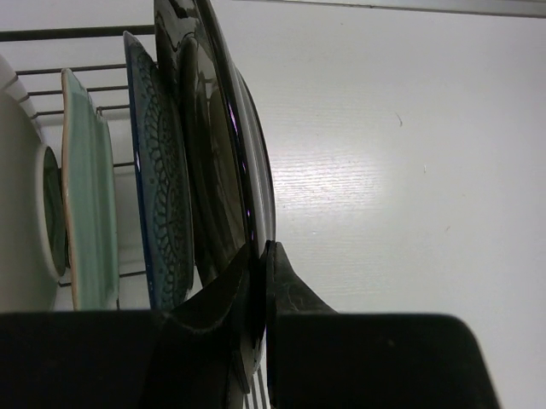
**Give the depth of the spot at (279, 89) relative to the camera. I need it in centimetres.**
Approximately 39.4 cm.

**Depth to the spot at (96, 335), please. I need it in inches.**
Approximately 1.3 in.

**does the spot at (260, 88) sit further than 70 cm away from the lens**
No.

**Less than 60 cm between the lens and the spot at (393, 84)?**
Yes.

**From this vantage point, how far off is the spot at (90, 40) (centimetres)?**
Approximately 37.1 cm.

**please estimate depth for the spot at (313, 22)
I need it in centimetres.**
Approximately 41.5 cm.

